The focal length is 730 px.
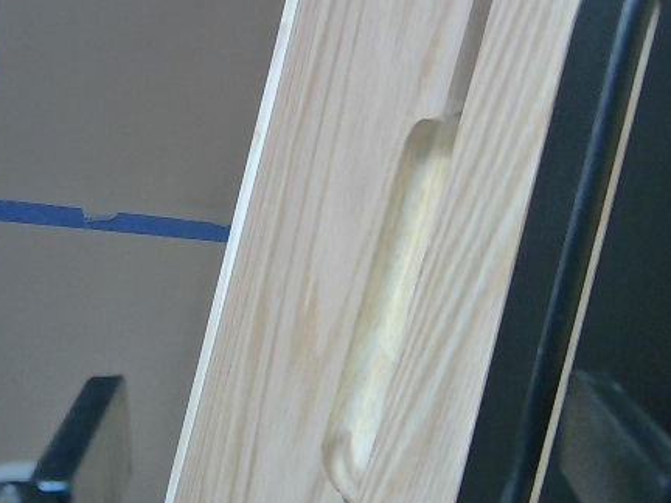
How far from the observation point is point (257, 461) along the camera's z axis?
0.970 feet

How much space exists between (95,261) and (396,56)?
18.2 cm

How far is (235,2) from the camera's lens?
34.4 centimetres

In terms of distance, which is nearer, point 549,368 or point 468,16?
point 549,368

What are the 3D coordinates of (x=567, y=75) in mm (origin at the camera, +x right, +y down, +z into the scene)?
(45, -34, 143)

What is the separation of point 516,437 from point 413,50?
140mm

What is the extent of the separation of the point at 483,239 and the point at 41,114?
8.67 inches

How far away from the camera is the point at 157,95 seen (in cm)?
33.9

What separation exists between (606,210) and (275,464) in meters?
0.172

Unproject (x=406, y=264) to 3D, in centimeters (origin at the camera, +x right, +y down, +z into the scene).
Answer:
(2.3, 0.4, 23.9)

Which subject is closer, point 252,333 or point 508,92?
point 508,92

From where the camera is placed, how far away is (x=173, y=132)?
346mm

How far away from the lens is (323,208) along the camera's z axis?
279 millimetres

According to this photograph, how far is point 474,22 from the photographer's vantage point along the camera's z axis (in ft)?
0.699

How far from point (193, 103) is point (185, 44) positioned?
2.8 cm

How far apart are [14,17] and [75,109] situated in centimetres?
4.6

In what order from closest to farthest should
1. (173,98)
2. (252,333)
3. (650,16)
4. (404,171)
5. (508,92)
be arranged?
(650,16), (508,92), (404,171), (252,333), (173,98)

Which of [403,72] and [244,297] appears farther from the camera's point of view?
[244,297]

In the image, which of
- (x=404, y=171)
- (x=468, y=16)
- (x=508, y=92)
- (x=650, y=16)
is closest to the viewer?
(x=650, y=16)

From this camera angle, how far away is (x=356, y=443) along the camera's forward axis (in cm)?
24.2

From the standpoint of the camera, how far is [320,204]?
283 millimetres

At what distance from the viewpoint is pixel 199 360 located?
379 millimetres

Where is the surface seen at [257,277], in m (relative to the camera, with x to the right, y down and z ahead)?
(-0.036, 0.012, 0.329)
